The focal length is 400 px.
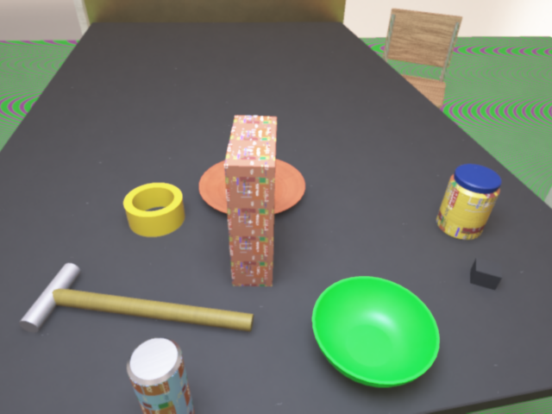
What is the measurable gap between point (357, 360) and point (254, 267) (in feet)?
0.665

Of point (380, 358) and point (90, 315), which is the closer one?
point (380, 358)

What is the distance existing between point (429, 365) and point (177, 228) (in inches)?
19.20

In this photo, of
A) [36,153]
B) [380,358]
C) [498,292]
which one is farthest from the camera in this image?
[36,153]

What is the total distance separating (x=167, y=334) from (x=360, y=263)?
0.336 m

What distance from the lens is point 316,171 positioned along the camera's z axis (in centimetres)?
92.9

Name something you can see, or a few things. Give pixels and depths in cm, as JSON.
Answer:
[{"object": "block", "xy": [486, 273], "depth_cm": 64.3}, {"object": "jar", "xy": [468, 201], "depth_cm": 69.6}, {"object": "box", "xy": [251, 199], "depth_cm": 54.5}, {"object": "can", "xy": [159, 378], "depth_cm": 39.0}]

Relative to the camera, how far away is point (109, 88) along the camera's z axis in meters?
1.275

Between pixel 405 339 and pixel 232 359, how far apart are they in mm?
247

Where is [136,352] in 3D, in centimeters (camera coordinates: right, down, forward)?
(-14.0, 14.7, 41.1)

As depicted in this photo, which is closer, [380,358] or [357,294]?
[380,358]

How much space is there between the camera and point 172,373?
0.397 metres

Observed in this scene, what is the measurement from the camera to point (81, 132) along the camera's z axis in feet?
3.433

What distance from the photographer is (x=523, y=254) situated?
72.3cm

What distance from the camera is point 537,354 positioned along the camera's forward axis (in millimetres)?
563

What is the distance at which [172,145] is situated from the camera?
1007 mm

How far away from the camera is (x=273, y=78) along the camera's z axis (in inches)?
54.67

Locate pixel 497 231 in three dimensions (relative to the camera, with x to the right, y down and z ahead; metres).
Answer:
(0.435, 0.048, 0.773)
